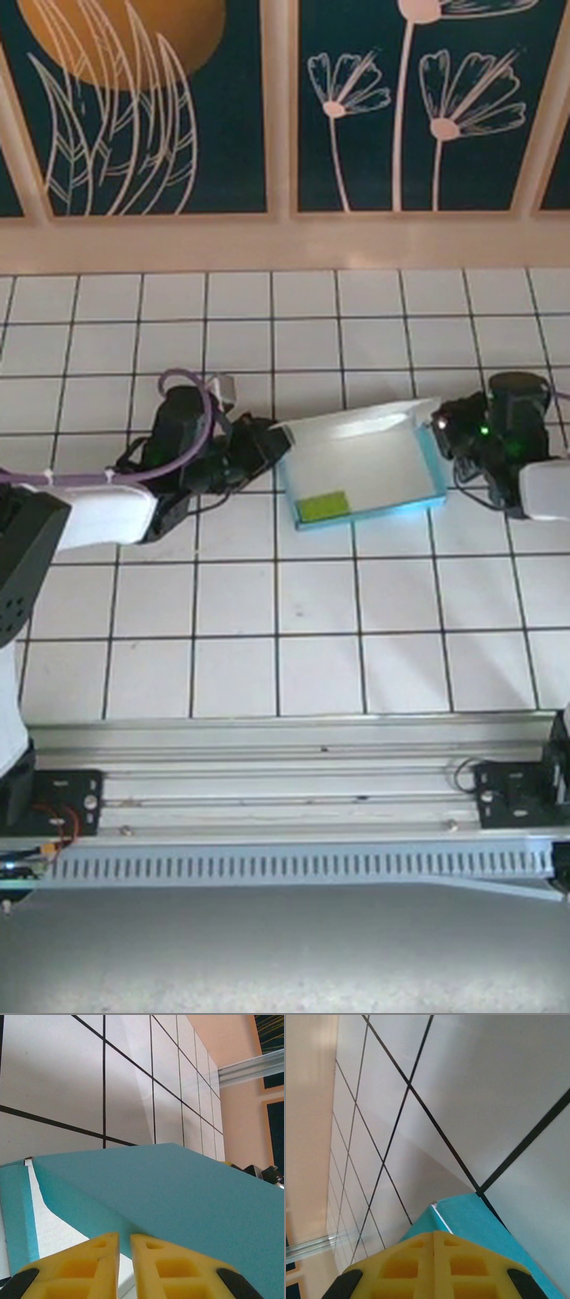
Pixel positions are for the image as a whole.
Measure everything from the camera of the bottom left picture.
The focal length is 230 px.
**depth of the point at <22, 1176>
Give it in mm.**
The depth is 127 millimeters.

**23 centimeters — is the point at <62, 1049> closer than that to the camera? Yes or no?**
Yes.

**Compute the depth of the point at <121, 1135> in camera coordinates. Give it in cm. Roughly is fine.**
I'd say 24 centimeters.

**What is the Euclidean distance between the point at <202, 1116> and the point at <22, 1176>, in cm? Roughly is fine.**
Roughly 43 centimeters.

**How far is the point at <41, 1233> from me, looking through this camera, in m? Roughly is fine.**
0.15 meters or so.

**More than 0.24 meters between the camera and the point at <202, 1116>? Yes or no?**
Yes.

